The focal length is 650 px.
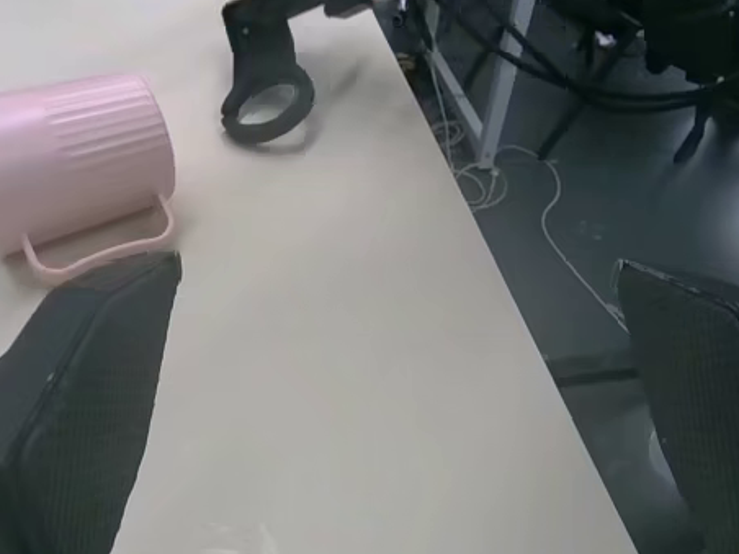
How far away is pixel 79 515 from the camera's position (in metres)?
0.07

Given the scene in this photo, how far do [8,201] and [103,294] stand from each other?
0.950 ft

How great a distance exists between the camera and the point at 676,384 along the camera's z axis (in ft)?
0.28

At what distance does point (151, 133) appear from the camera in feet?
1.15

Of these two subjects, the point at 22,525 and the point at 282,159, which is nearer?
the point at 22,525

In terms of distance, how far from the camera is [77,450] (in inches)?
2.61

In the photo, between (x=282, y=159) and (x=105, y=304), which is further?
(x=282, y=159)

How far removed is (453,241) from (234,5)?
235 mm

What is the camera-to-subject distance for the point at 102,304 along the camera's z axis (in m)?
0.07

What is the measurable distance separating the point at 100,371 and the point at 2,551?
19 millimetres

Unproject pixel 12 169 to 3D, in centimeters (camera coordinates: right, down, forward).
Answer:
(-18.1, -5.5, 31.8)

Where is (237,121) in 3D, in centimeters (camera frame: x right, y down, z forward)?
(-9.5, -11.2, 45.6)

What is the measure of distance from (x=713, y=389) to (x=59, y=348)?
75 mm

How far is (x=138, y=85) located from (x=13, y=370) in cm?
33.2

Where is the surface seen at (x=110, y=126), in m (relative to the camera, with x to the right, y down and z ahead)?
(-0.140, -0.081, 0.341)

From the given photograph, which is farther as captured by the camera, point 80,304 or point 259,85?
point 259,85

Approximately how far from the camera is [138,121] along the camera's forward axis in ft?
1.14

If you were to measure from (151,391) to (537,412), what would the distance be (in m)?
0.25

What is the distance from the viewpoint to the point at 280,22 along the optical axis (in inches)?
17.85

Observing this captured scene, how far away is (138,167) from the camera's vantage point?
34.7 centimetres

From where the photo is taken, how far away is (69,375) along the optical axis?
0.213 ft
